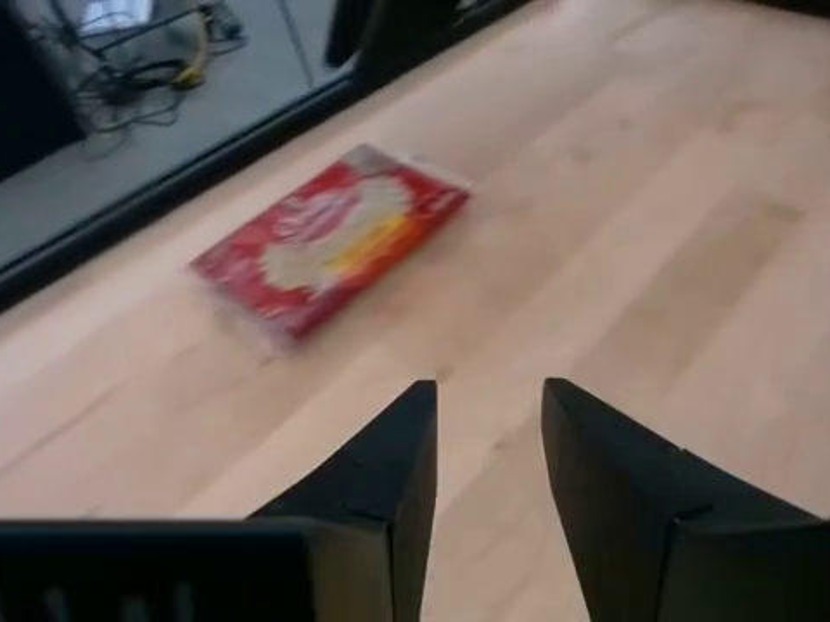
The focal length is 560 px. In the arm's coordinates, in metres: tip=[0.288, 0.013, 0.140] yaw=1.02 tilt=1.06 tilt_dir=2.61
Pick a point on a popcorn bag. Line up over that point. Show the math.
Popcorn bag: pixel (319, 247)
Spot straight below the gripper: (482, 609)
Error right in the picture ≈ -0.092 m
Error up in the picture ≈ 0.201 m
Picture right, in the arm's axes = (cos(yaw), sin(yaw)) = (cos(1.02), sin(1.02)) = (0.523, 0.852)
Picture up, in the arm's axes = (-sin(yaw), cos(yaw)) = (-0.852, 0.523)
Move = error right × picture right + error up × picture up = -0.092 × (0.523, 0.852) + 0.201 × (-0.852, 0.523) = (-0.219, 0.027) m
New position = tip + move = (0.288, 0.013) + (-0.219, 0.027) = (0.069, 0.040) m
Length of the move = √((-0.219)² + 0.027²) = 0.221 m
Lined up before moving (within 0.02 m)? 0.221 ≥ 0.02, so no
